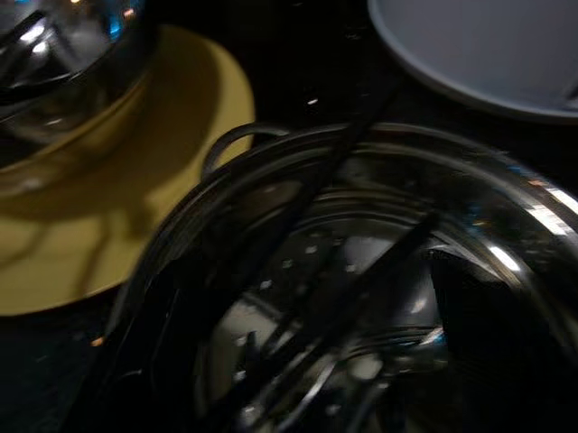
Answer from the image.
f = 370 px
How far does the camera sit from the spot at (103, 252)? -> I'd say 18.2 centimetres.
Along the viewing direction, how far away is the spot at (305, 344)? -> Looks like 13.2 centimetres.
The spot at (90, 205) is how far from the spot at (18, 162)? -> 4.7 centimetres
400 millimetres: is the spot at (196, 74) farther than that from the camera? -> Nope
